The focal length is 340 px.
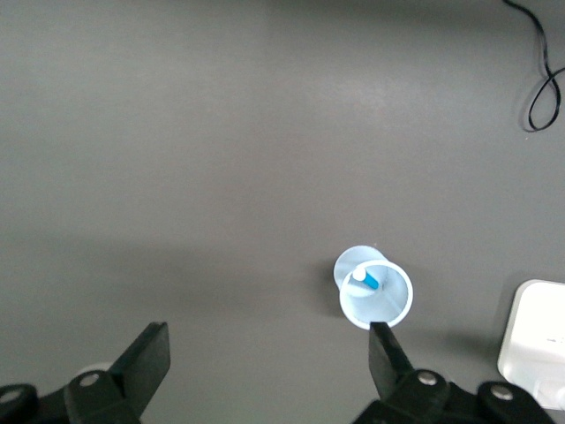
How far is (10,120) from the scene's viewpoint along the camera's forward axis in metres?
0.491

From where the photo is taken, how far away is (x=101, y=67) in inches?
18.80

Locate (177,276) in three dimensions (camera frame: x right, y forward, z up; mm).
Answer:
(-166, 525, -98)

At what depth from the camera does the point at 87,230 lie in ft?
1.693

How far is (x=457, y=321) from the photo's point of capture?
20.82 inches

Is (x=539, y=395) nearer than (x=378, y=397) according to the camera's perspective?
Yes

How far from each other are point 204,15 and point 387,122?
0.961ft

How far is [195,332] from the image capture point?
1.769 feet

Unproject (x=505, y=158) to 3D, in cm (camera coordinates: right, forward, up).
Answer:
(31.8, 48.9, 7.9)

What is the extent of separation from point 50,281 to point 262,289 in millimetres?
333

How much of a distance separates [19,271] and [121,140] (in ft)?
0.876

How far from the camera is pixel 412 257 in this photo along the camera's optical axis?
51.4cm

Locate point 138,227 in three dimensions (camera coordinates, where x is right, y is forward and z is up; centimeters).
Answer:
(-22.1, 51.4, -2.1)

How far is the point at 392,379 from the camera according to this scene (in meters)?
0.114

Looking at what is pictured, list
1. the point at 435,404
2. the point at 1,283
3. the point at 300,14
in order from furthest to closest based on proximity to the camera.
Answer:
the point at 1,283 → the point at 300,14 → the point at 435,404

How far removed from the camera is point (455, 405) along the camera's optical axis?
0.098 metres

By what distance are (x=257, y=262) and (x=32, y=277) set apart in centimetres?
35.5

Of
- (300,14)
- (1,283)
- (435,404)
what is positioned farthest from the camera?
(1,283)

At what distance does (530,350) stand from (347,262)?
316 millimetres

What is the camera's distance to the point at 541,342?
1.691ft

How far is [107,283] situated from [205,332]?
170 mm

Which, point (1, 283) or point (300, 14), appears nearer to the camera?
point (300, 14)

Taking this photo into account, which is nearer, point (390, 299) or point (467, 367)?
point (390, 299)
